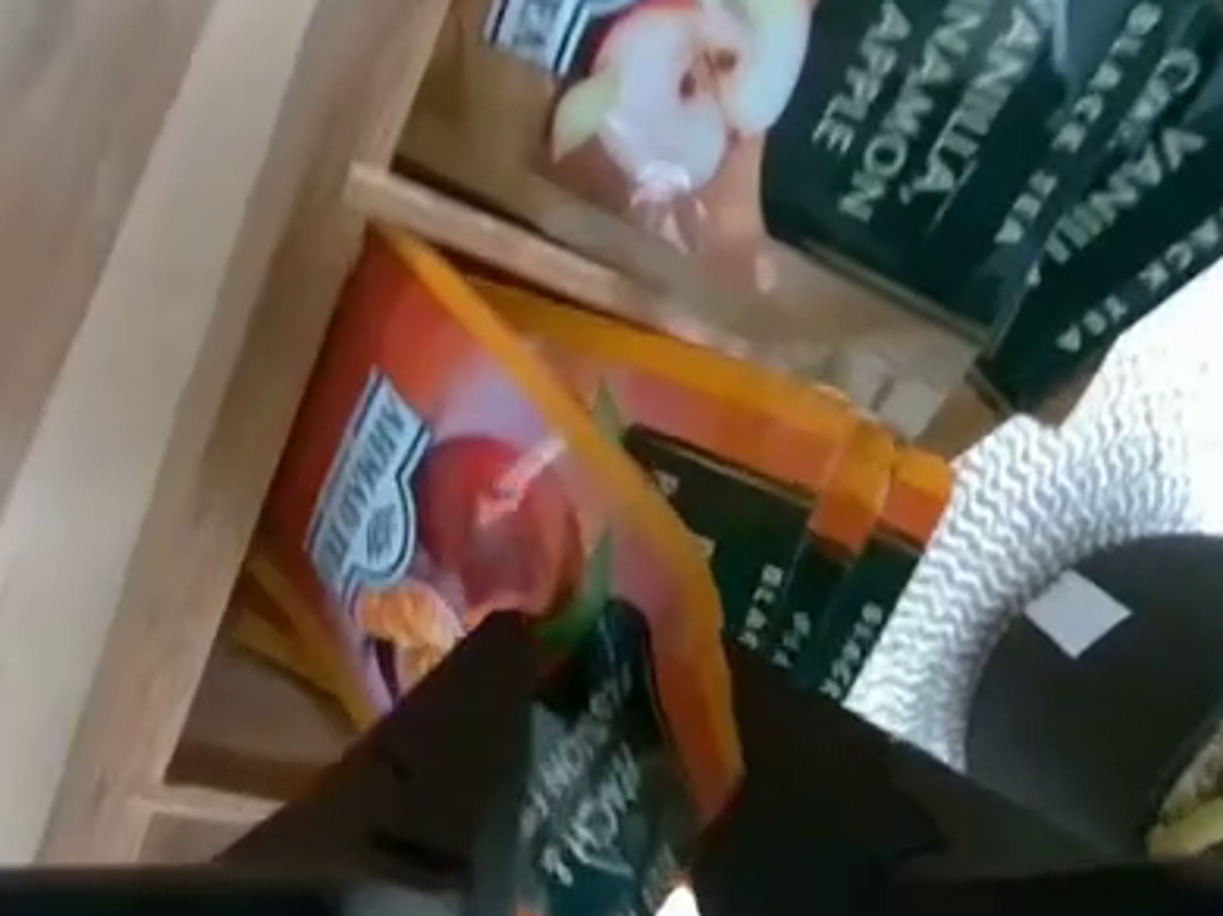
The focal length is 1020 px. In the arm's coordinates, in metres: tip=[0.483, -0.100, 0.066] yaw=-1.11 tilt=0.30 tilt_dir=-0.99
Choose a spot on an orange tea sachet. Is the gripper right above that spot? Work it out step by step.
Orange tea sachet: pixel (465, 541)
Where the gripper would land: (458, 465)
Offset right in the image ≈ -0.015 m
Offset up in the image ≈ 0.013 m, ignoring height (the point only appears below the landing spot because of the viewpoint)
Image right, in the arm's axes = (cos(yaw), sin(yaw)) = (cos(-1.11), sin(-1.11)) = (0.445, -0.896)
Image up, in the arm's axes = (-sin(yaw), cos(yaw)) = (0.896, 0.445)
Move = offset right · image right + offset up · image up = -0.015 · (0.445, -0.896) + 0.013 · (0.896, 0.445) = (0.005, 0.019) m
New position = tip + move = (0.483, -0.100) + (0.005, 0.019) = (0.488, -0.081) m
Length of the move = √(0.005² + 0.019²) = 0.01965 m
Lined up (within 0.02 m)? 0.01965 < 0.02, so yes
